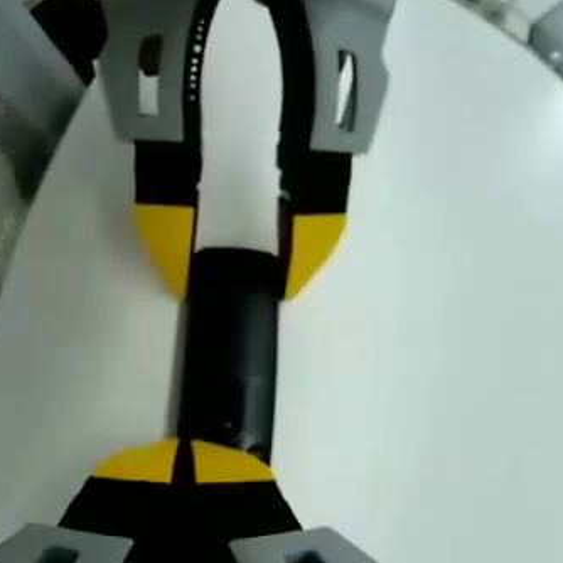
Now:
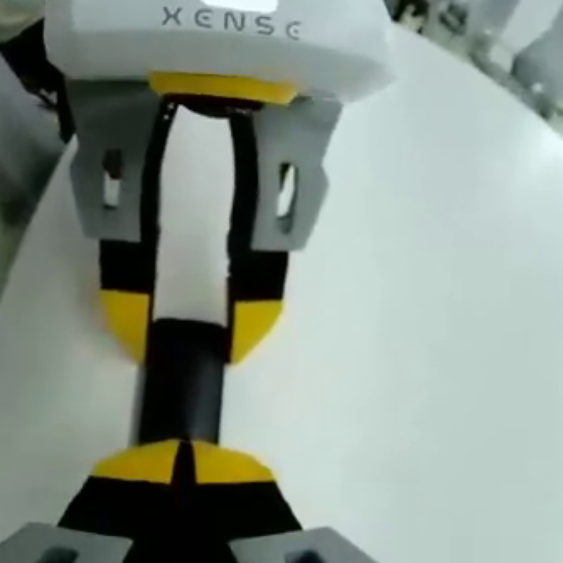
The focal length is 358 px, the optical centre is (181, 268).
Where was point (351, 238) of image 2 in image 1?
[398, 172]
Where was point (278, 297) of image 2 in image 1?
[341, 211]
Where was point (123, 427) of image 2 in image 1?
[163, 384]
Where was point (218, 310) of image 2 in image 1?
[268, 239]
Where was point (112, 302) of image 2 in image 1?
[149, 220]
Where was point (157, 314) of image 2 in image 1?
[200, 243]
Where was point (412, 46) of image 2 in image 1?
[433, 2]
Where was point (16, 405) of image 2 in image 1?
[35, 360]
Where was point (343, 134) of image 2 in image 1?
hidden
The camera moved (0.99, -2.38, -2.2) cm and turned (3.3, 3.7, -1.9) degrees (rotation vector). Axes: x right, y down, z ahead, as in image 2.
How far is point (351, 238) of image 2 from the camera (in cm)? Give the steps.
Same point in image 1: (398, 172)
Lens distortion: too large to triangulate
Depth ≈ 22.0 cm
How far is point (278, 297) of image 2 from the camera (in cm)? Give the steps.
Same point in image 1: (341, 211)
Lens distortion: too large to triangulate
Depth ≈ 15.2 cm
